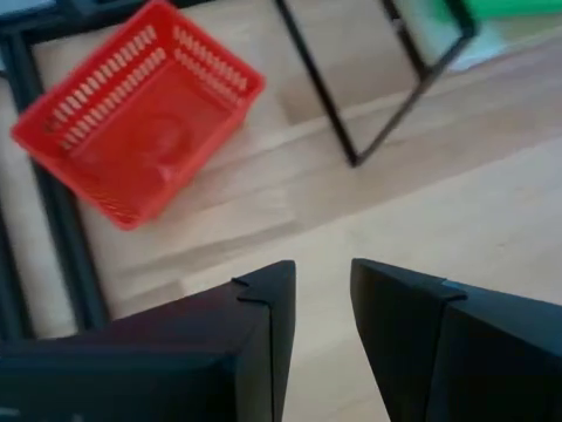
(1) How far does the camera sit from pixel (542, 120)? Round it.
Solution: 37 centimetres
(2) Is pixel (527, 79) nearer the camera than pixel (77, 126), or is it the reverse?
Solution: pixel (77, 126)
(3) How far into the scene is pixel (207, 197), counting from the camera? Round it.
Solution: 32 centimetres
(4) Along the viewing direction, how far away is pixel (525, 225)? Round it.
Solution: 35 centimetres
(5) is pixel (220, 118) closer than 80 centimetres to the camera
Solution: yes
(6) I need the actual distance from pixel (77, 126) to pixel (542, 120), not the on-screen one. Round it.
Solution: 43 centimetres
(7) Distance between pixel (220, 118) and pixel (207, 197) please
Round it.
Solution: 7 centimetres
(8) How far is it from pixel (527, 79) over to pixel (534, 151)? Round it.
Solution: 8 centimetres
